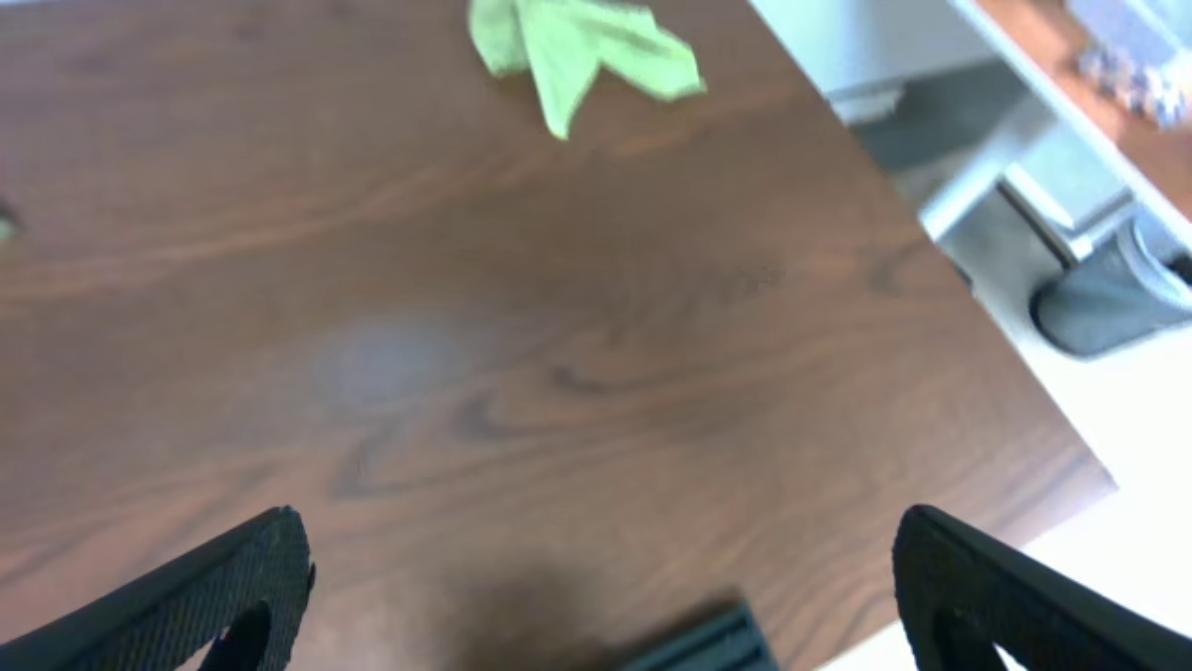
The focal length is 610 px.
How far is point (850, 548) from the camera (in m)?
0.44
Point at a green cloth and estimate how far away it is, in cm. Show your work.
Position in the image: (555, 38)
Edges: (490, 69), (697, 69)
Size in the image = 697 − 490 = 207 px
Physical size ≈ 21.2 cm
Distance from the camera = focal length × physical size / size in the image = 610 × 21.2 / 207 = 62.5 cm
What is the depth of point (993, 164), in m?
0.91
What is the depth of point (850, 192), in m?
0.60
